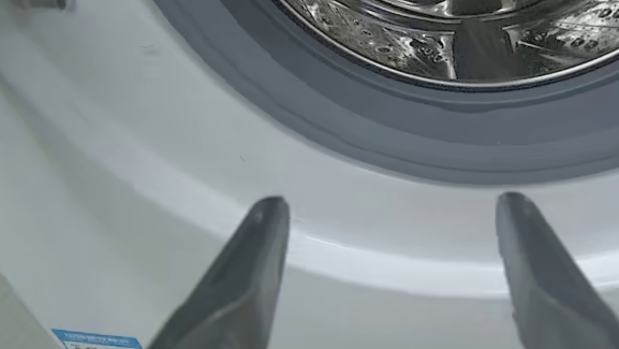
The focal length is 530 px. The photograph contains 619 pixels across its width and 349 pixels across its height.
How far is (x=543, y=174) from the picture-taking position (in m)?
0.275

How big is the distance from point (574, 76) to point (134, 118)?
260mm

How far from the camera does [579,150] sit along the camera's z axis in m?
0.260

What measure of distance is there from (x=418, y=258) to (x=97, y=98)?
0.206 meters

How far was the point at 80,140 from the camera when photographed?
29.9 cm

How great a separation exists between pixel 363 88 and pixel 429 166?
0.213 ft

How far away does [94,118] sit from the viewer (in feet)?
0.993

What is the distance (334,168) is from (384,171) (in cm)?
2.9

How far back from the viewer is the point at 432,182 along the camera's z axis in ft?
0.982

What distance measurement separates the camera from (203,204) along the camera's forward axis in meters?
0.329

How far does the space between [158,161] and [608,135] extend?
9.69 inches

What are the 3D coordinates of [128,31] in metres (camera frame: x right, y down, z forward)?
(-0.084, -0.067, 0.269)

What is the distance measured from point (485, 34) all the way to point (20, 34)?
0.462 metres

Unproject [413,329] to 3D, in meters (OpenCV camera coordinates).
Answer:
(0.072, 0.109, 0.367)

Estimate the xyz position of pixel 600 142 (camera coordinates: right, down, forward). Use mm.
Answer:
(149, -17, 254)

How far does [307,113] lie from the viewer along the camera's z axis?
0.279 m

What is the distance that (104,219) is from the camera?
1.102 ft

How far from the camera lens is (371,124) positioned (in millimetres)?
280
